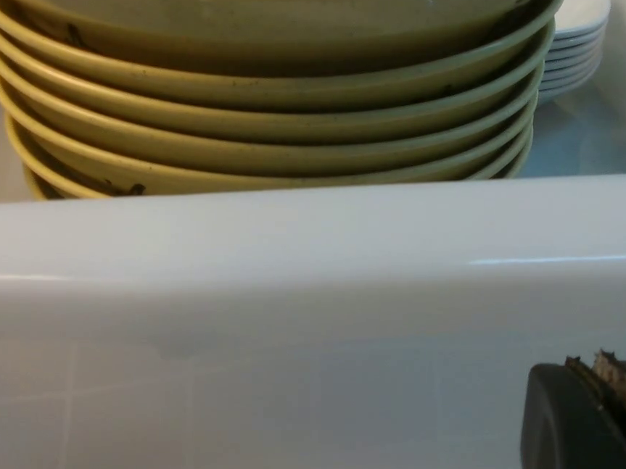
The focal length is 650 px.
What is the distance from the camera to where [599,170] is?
40.0cm

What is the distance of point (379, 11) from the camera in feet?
0.54

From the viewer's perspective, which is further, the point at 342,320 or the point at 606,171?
the point at 606,171

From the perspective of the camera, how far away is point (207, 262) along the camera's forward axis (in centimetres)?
12.0

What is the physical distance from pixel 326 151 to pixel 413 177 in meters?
0.03

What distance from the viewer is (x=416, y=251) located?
120 mm

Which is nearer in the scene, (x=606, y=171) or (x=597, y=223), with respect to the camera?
(x=597, y=223)

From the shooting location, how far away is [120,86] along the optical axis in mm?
183

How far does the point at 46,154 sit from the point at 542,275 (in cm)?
16.9

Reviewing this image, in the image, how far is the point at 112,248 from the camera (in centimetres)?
12.5

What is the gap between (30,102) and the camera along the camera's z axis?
8.17 inches

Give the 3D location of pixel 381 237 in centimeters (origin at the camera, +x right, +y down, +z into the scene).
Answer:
(1.3, 0.1, 12.3)

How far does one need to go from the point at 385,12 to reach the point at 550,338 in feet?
0.29

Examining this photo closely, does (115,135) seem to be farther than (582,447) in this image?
Yes

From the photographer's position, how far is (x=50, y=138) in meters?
0.20

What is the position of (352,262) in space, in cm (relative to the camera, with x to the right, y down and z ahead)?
(0.7, 0.5, 11.9)

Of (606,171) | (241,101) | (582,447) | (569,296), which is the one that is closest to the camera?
(582,447)

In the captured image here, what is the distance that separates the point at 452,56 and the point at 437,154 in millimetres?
31

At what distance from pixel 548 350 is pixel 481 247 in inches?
1.25

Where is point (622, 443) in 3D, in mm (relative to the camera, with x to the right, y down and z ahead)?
(42, 29, 88)

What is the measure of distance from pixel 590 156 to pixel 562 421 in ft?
1.17

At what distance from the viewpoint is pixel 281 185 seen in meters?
0.19

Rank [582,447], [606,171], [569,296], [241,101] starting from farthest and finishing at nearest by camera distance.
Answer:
1. [606,171]
2. [241,101]
3. [569,296]
4. [582,447]
